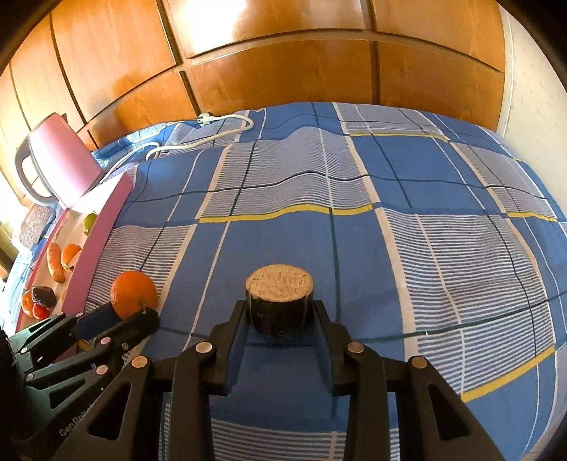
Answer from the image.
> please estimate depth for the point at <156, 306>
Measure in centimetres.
It's 14.5 centimetres away.
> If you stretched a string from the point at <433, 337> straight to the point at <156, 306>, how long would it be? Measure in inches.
Around 7.4 inches, point to point.
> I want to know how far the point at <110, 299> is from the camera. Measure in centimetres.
It's roughly 15.7 centimetres from the lens.
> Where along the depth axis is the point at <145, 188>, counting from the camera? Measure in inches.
That's 10.8 inches.
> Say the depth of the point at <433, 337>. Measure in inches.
That's 3.6 inches.
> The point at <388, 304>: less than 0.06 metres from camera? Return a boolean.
False
